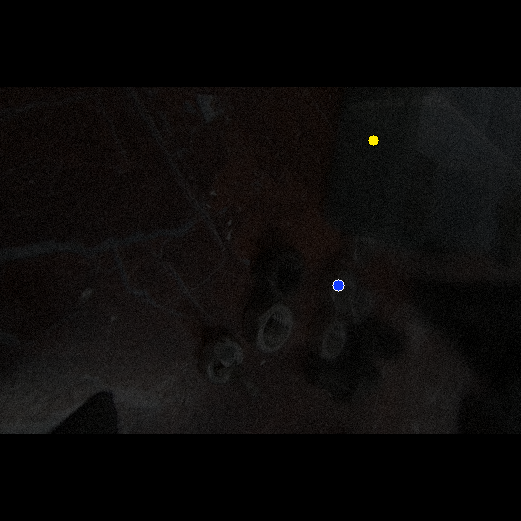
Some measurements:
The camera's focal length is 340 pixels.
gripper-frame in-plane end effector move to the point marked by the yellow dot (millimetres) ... right 44, up 45
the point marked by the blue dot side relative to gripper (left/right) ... right
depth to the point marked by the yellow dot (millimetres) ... 172
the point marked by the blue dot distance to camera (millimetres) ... 202
